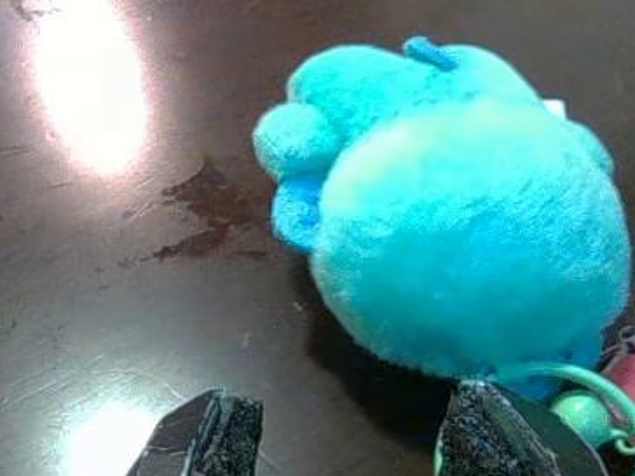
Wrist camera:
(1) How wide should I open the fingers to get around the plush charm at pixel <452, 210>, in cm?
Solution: ~6.7cm
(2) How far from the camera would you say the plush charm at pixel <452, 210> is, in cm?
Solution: ~12.2cm
